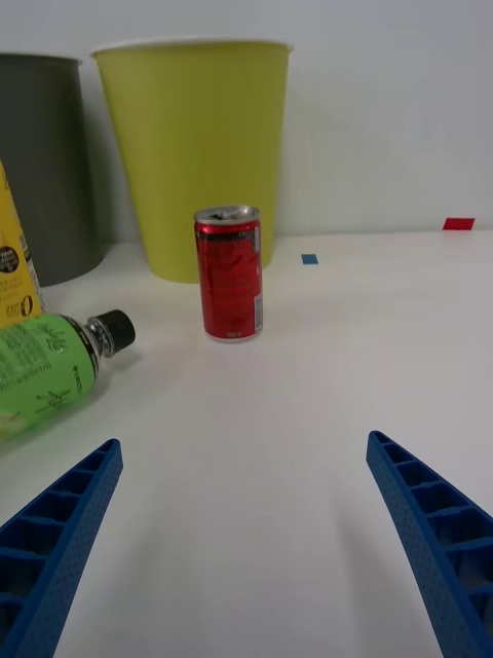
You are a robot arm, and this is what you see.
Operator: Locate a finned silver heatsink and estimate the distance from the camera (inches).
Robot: finned silver heatsink not found
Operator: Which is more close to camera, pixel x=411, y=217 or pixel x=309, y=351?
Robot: pixel x=309, y=351
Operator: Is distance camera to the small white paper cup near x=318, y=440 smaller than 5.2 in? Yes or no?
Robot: not found
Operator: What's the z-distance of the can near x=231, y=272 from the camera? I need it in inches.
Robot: 12 in
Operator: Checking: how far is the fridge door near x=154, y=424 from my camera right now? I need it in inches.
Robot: not in the image
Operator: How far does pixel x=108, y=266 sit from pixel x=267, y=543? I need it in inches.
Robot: 17 in
